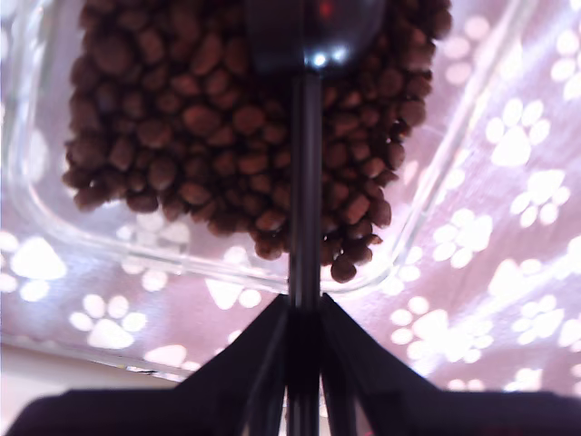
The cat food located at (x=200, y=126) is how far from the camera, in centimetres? 12.9 cm from the camera.
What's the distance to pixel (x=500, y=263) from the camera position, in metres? The depth is 0.223 m.
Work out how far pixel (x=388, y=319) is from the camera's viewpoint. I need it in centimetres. Maybe 22.3 cm.
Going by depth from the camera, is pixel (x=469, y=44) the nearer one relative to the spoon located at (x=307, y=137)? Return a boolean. False
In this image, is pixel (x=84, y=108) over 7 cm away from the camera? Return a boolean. True
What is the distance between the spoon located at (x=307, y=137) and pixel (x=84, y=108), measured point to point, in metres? ~0.064 m
